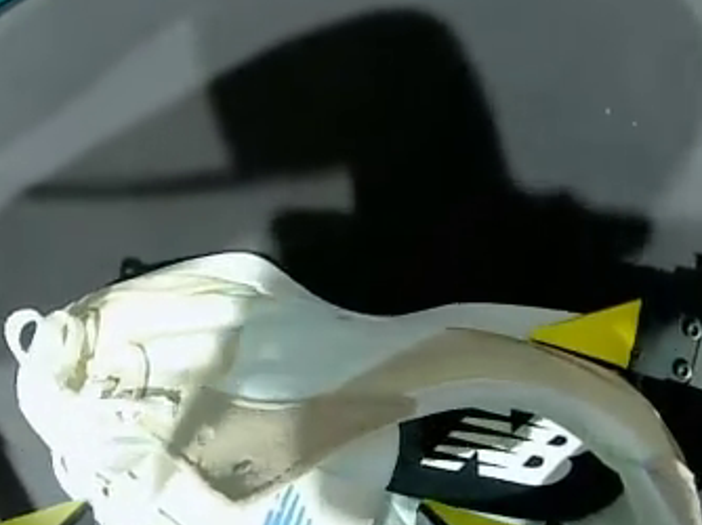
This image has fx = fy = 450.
(1) Need the closer of the spot at pixel (175, 5) and the spot at pixel (629, 246) to the camera.
Solution: spot at pixel (629, 246)
(2) Tell me how far into the scene the spot at pixel (459, 452) sits, measured from the camera. [cm]
Solution: 14.2
(3) How far does the spot at pixel (457, 246) lie from the point of view of this shot? [cm]
Solution: 17.7
(4) What's the depth to the spot at pixel (7, 292)? [cm]
Solution: 24.4
(5) camera to the spot at pixel (211, 196) distance pls
[cm]
Solution: 20.0
(6) Distance from camera to the spot at pixel (99, 185): does it exceed 9 centimetres? Answer yes or no.
Solution: Yes.
